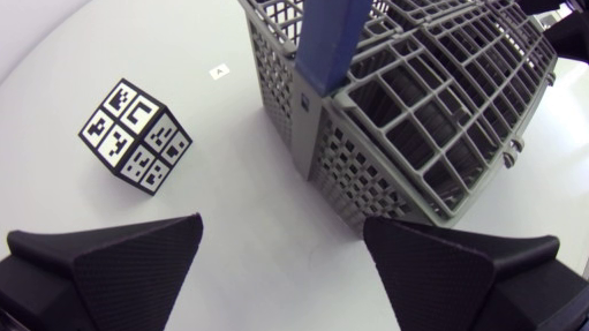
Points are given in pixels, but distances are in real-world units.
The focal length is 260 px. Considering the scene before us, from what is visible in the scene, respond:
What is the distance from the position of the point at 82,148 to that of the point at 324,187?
25.1cm

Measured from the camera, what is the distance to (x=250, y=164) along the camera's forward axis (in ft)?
0.690

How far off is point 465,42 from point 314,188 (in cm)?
15.0

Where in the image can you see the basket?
(409, 95)

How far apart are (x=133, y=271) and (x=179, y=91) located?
217 millimetres

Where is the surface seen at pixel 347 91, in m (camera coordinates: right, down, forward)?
(0.020, -0.027, 0.091)

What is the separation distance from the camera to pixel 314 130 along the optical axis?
12.1 cm

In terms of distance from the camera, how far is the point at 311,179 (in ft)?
0.640

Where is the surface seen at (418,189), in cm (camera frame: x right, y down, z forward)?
(4.3, 0.9, 8.3)

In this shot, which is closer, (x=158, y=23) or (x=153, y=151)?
(x=153, y=151)

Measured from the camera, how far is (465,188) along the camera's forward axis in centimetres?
8.0

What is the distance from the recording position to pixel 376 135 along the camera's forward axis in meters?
0.088

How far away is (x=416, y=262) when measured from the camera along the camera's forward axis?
0.071m

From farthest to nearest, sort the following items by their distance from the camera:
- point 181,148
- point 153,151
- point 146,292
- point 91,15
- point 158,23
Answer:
point 91,15, point 158,23, point 181,148, point 153,151, point 146,292

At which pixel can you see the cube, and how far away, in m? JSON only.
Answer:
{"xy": [135, 133], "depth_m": 0.152}

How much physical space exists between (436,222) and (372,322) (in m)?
0.136

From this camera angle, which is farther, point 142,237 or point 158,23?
point 158,23

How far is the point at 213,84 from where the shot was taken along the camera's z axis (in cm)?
23.6

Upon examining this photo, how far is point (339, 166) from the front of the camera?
134 millimetres
